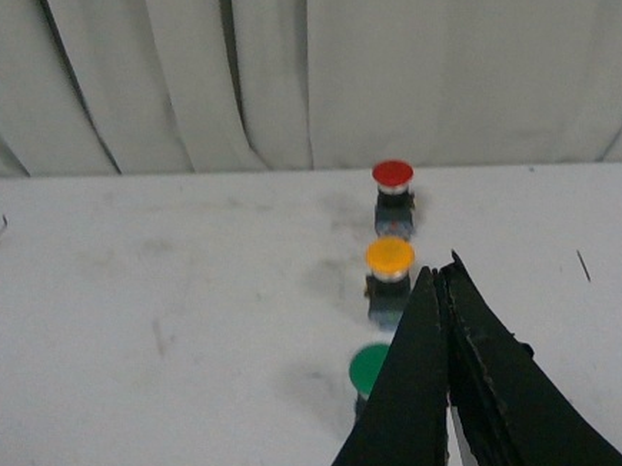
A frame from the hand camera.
### Sorting items by how far they are from the camera, closest first, does the green cap at x=366, y=363 come after the red button at x=392, y=172?
no

### A rope from the camera is just long enough to reach the red button at x=392, y=172. Would it reach the green cap at x=366, y=363 too?
yes

